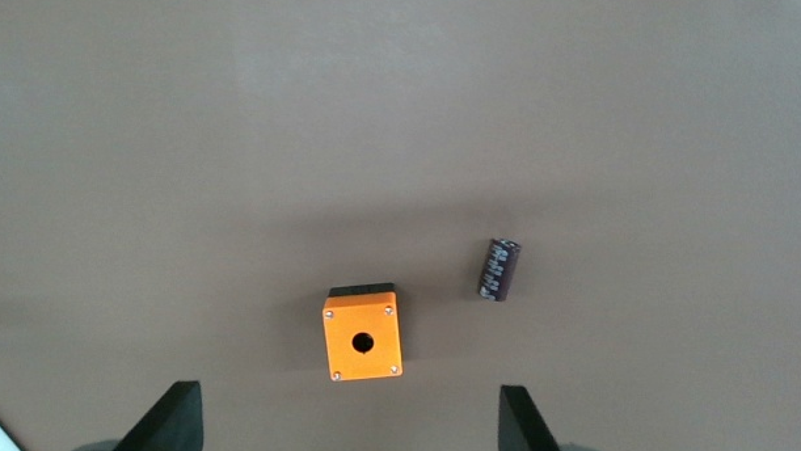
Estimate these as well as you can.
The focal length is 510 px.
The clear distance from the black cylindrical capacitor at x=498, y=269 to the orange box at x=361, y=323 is 3 inches.
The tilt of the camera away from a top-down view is 13°.
